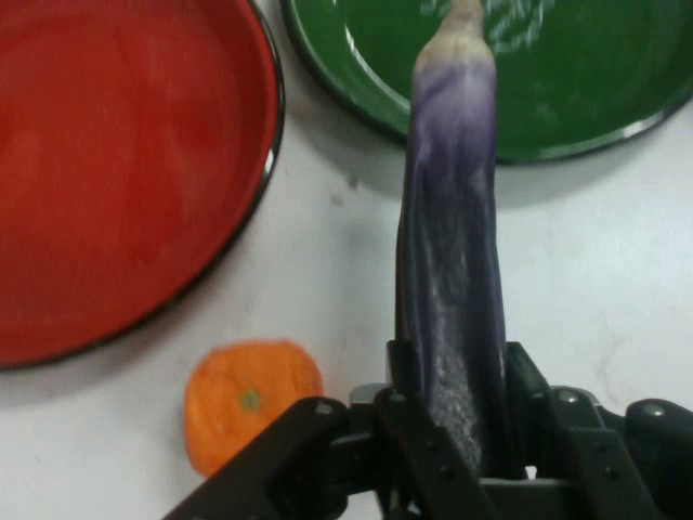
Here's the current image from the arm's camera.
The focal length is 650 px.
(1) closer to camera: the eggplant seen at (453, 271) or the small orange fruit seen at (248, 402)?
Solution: the eggplant
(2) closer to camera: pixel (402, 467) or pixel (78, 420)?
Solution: pixel (402, 467)
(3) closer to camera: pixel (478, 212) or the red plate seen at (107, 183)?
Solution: pixel (478, 212)
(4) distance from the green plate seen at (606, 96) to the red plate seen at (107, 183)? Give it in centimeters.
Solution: 25.1 centimeters
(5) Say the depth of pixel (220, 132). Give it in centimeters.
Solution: 33.2 centimeters
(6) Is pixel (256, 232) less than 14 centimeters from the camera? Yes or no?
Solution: no
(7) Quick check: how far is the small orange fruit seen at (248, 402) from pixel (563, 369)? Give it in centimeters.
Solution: 14.1 centimeters
